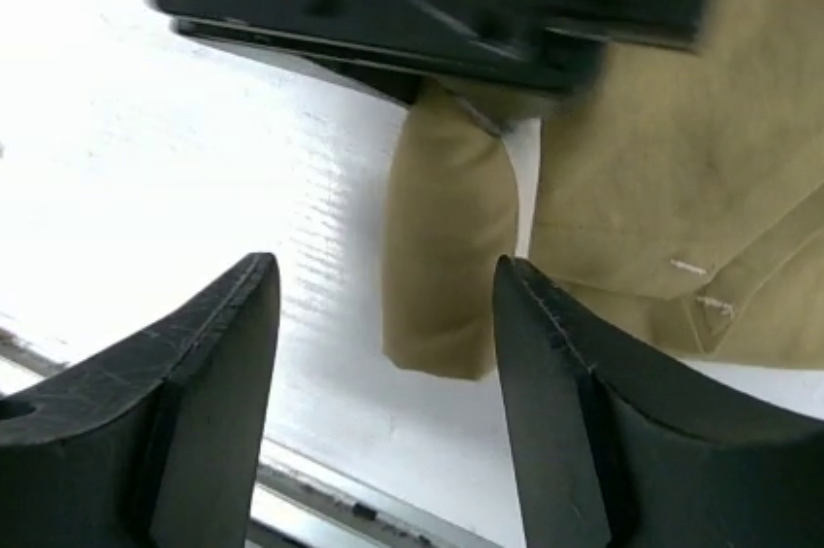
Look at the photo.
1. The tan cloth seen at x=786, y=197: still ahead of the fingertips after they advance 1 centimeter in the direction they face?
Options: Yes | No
Yes
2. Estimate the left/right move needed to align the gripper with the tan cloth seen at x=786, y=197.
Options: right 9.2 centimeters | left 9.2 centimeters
right 9.2 centimeters
